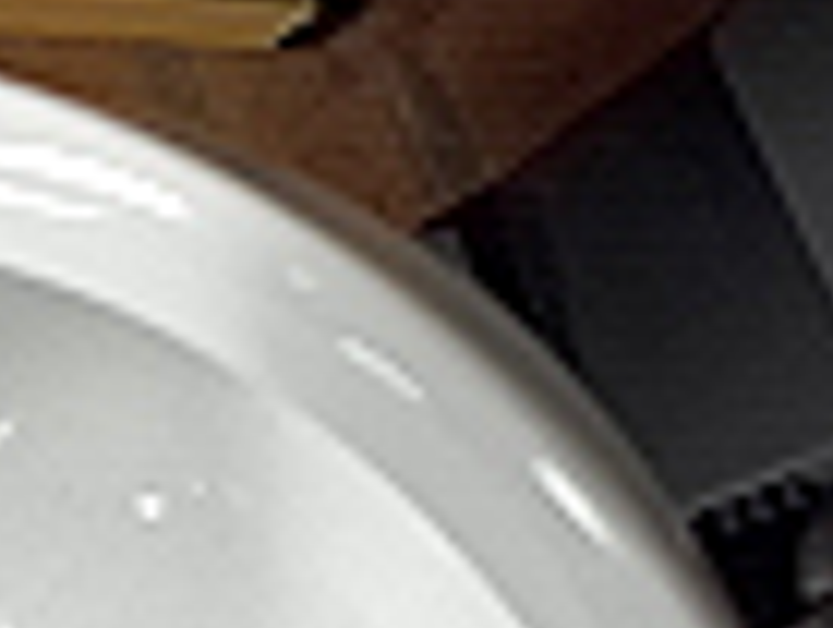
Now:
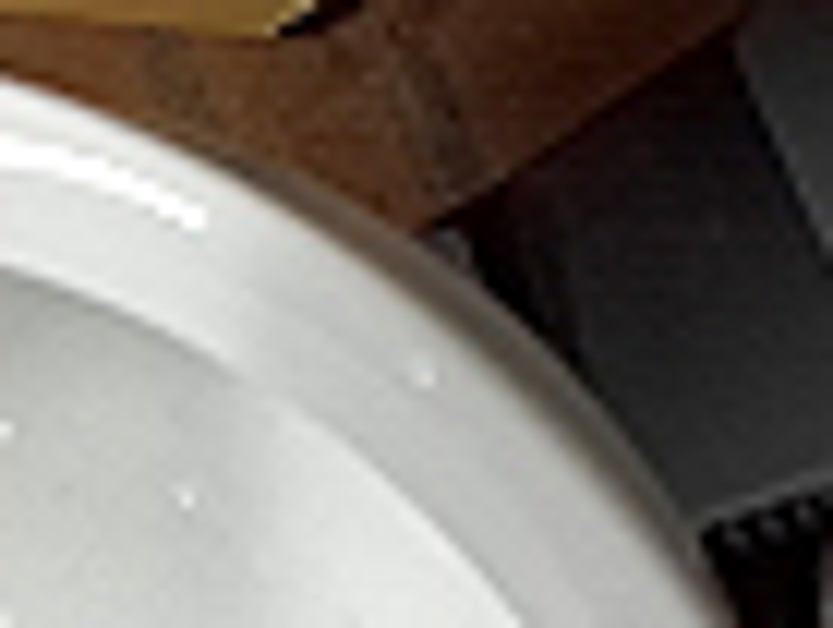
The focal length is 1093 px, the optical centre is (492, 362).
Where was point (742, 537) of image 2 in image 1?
[730, 521]
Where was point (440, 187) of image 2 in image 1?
[437, 189]
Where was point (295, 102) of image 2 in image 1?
[293, 113]
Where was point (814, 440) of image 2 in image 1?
[799, 426]
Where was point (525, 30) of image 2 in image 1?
[515, 36]
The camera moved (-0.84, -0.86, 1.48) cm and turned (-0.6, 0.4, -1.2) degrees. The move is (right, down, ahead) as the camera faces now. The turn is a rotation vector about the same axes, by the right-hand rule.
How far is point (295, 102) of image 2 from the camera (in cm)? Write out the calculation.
Match in image 1: (293, 113)
Lens distortion: small
Without the rotation = (293, 113) rotated by (0.6, -0.4, 1.2) degrees = (290, 96)
Shift in y = 96 - 102 = -6 px, too small to triangulate
Depth ≈ 102.7 cm
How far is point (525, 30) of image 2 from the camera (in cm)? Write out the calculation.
Match in image 1: (515, 36)
Lens distortion: small
Without the rotation = (515, 36) rotated by (0.6, -0.4, 1.2) degrees = (514, 24)
Shift in x = 514 - 525 = -11 px
Pixels from centre = 514 - 492 = 22 px
Depth = (focal length * move right - pixels from centre * move ahead) / shift = (1093 * (-0.84) - 22 * 1.48) / (-11) = (-918.12 - 32.56) / (-11) = -950.68 / (-11) = 86.4 cm
